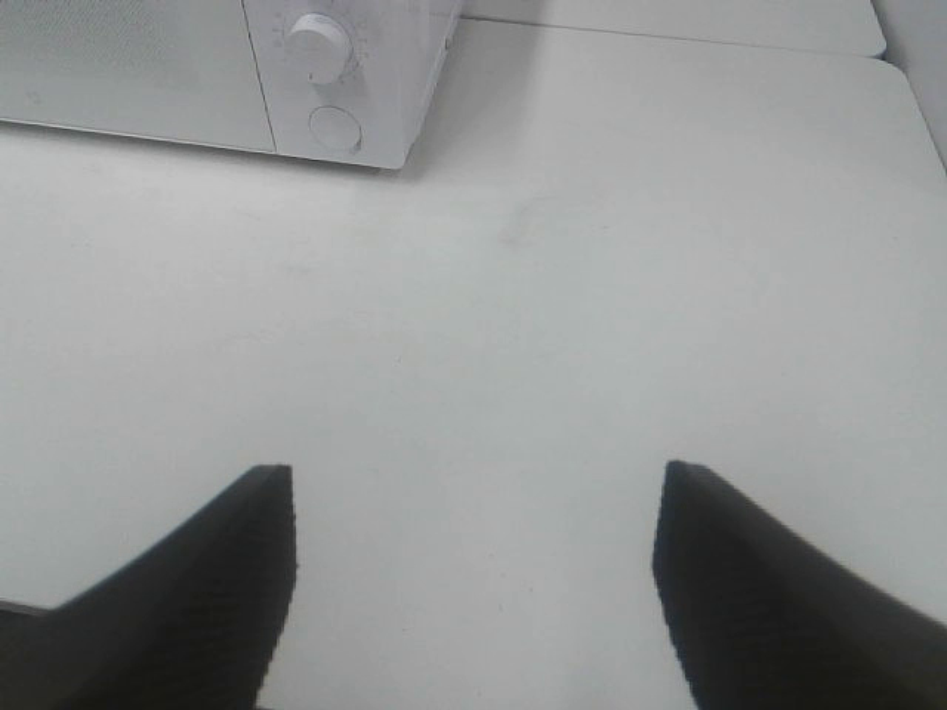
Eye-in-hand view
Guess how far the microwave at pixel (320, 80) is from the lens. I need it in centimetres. 44.7cm.
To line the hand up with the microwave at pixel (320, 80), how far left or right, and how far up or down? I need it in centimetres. 8.4cm left, then 5.1cm up.
